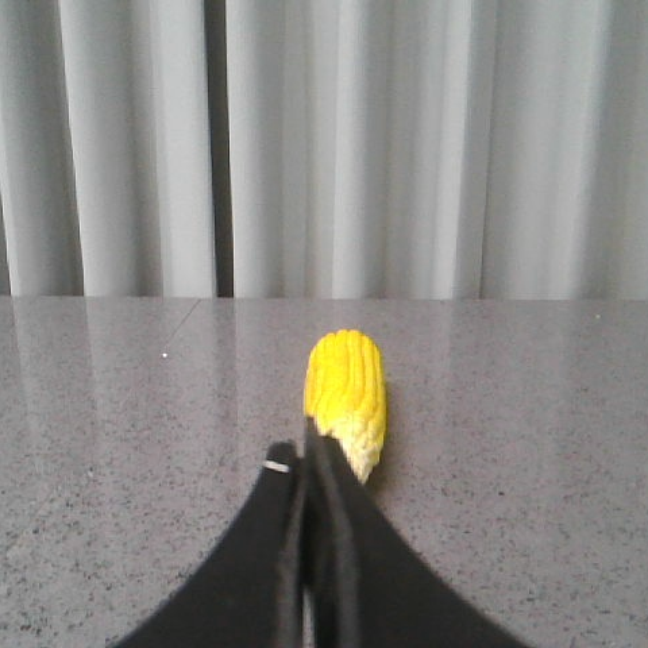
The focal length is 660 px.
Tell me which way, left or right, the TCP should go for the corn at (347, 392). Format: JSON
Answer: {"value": "right"}
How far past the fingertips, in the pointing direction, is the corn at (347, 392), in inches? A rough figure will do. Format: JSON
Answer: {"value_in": 9}
